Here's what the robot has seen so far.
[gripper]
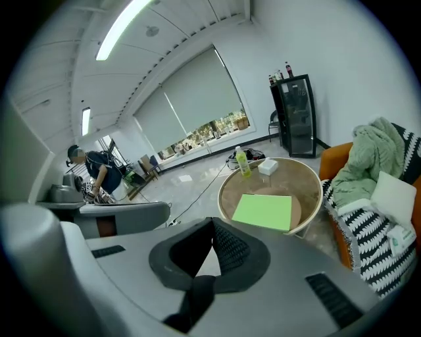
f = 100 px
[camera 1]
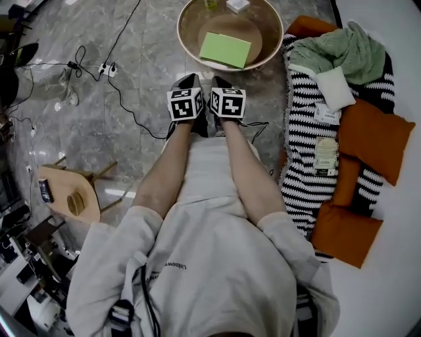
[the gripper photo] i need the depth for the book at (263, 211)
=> Somewhere near 1.2 feet.
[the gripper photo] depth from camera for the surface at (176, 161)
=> Its depth is about 10.9 feet.
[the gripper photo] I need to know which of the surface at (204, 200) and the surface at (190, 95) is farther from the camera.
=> That would be the surface at (190, 95).
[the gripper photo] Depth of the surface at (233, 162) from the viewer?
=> That's 6.2 feet.
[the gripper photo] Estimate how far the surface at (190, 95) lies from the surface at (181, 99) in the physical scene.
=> Just about 1.0 feet.
